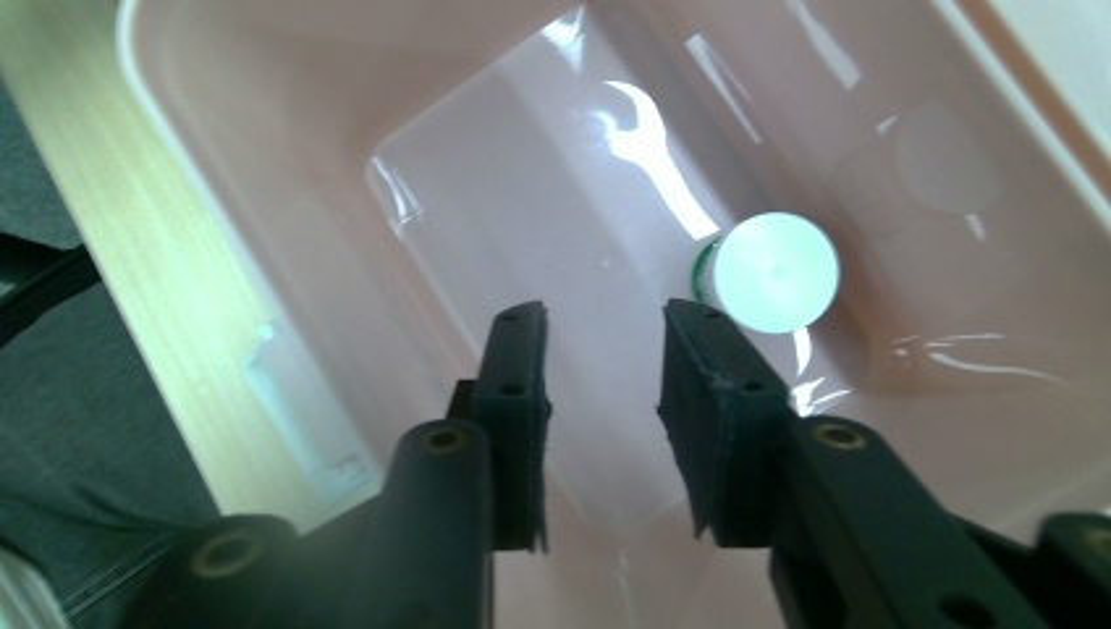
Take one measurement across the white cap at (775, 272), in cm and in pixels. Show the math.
True size ~ 4.0 cm
Edges: (731, 228), (818, 315)
Size in the image = sqrt((818 - 731)**2 + (315 - 228)**2) = 123 px
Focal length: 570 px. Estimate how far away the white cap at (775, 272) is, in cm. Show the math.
Depth = focal length * true size / size in the image = 570 * 4.0 / 123 = 18.5 cm
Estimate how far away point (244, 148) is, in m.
0.16
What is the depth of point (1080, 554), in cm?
5.5
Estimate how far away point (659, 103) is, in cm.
24.3
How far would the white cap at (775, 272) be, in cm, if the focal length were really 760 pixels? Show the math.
Depth = focal length * true size / size in the image = 760 * 4.0 / 123 = 24.7 cm
